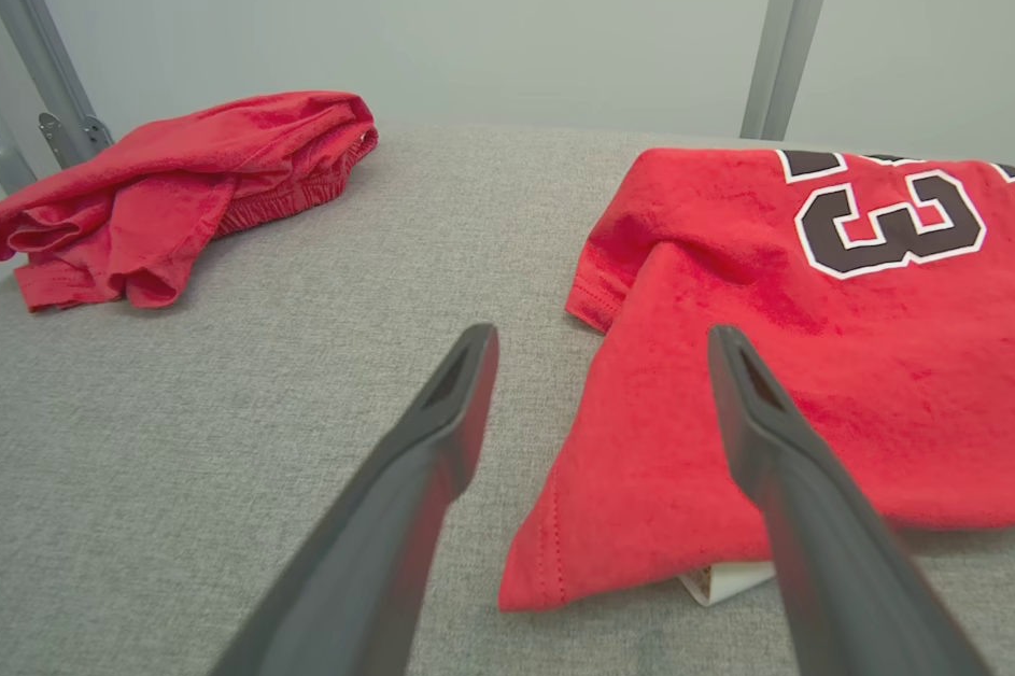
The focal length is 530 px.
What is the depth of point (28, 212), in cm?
23.6
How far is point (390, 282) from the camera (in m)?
0.256
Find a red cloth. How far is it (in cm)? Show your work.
Pixel: (225, 169)
Endpoints: (19, 283), (367, 108)
Apparent size = √((367 − 19)² + (283 − 108)²) = 390 px
Physical size ≈ 19.5 cm
Distance = focal length × physical size ÷ apparent size = 530 × 19.5 ÷ 390 = 26.5 cm
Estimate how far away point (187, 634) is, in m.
0.146
